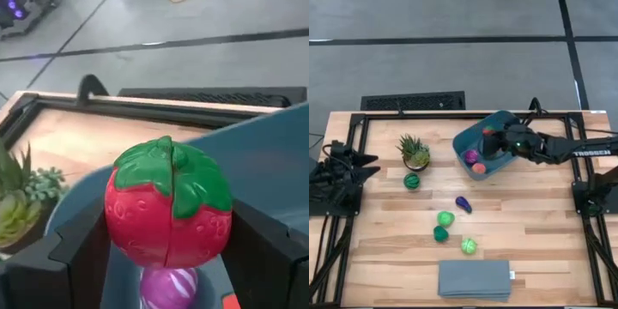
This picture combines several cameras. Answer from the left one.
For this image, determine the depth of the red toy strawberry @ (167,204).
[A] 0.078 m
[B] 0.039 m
A
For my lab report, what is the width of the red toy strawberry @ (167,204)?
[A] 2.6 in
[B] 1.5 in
B
